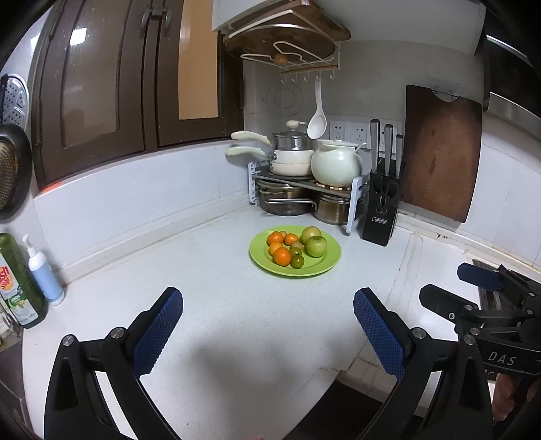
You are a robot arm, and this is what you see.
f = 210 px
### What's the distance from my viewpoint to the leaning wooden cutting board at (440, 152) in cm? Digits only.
43.0

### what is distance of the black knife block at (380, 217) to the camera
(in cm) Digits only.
50.4

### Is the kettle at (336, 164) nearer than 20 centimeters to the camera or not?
no

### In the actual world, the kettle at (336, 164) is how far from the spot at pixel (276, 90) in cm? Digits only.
39.1

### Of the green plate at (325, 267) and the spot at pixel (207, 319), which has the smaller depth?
spot at pixel (207, 319)

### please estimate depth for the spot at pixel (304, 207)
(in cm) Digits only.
70.5

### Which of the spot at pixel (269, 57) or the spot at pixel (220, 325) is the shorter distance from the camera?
spot at pixel (220, 325)

